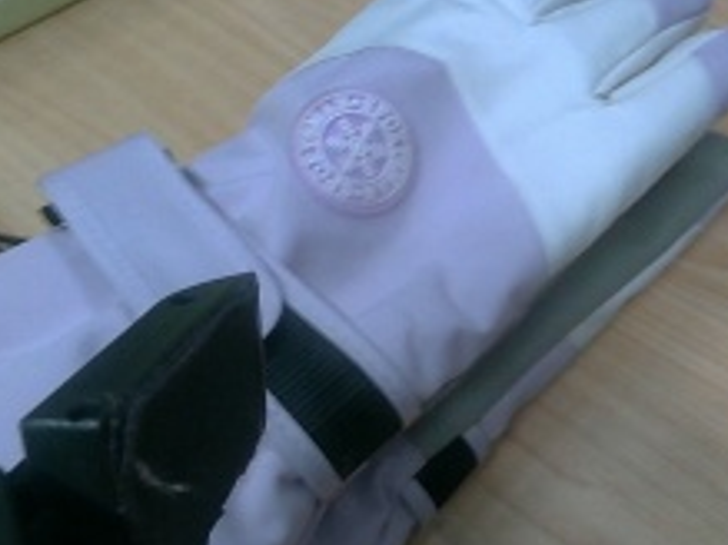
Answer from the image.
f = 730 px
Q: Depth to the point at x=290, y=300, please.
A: 14.7 centimetres
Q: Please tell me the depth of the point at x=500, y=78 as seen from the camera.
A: 17.7 centimetres
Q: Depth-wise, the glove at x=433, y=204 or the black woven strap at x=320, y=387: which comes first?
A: the black woven strap
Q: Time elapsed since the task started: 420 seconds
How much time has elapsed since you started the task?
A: 420 seconds
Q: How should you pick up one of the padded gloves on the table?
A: Grip the fabric firmly and lift slowly
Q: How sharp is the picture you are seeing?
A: Soft and somewhat blurry
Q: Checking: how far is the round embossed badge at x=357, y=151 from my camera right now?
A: 16.4 centimetres
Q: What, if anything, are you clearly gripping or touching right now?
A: Nothing clearly gripped; possibly touching a glove
